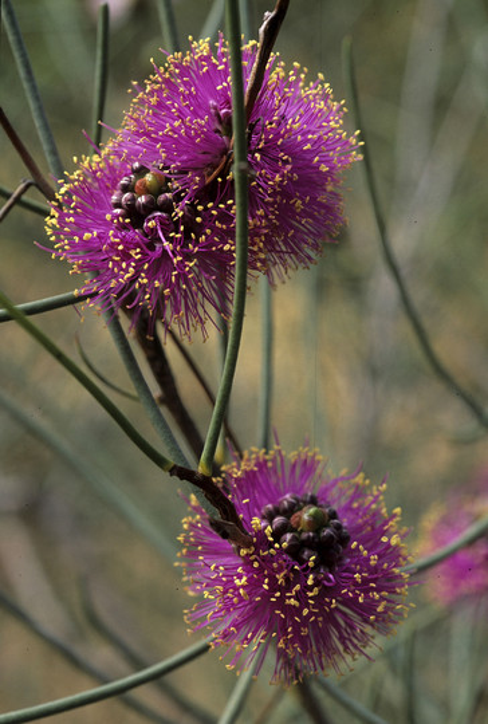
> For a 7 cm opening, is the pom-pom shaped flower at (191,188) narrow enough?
yes
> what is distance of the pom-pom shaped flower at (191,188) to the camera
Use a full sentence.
Looking through the camera, the pom-pom shaped flower at (191,188) is about 18.8 cm away.
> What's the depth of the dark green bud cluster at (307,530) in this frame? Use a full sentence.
The z-distance from the camera to the dark green bud cluster at (307,530) is 19.4 cm.
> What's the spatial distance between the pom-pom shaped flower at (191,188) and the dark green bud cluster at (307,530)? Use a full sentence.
The pom-pom shaped flower at (191,188) and the dark green bud cluster at (307,530) are 5.5 cm apart.
